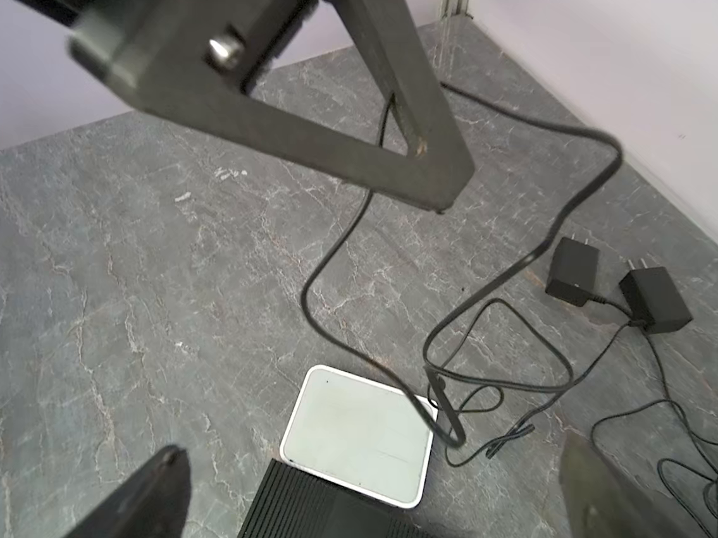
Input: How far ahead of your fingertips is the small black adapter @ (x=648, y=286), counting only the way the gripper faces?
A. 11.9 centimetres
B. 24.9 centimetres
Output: B.
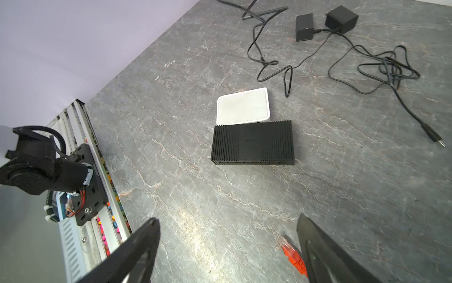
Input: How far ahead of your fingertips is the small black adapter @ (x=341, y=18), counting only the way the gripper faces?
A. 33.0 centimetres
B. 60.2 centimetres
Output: A.
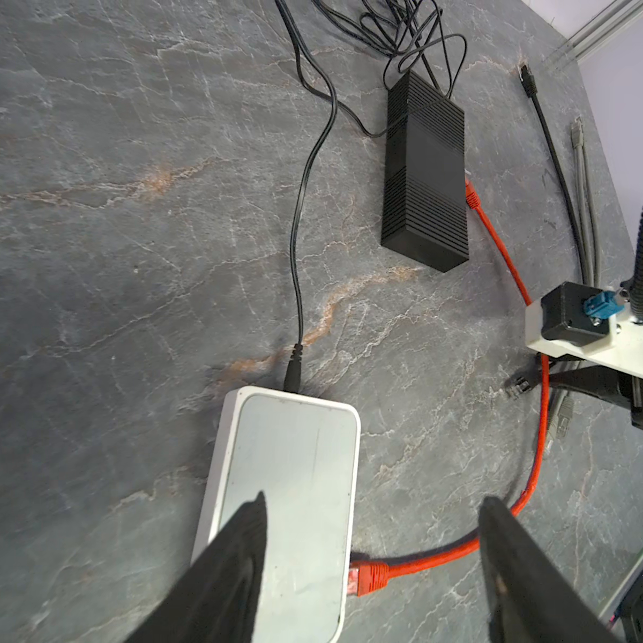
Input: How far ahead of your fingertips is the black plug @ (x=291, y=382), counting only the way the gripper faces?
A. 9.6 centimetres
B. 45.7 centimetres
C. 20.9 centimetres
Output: A.
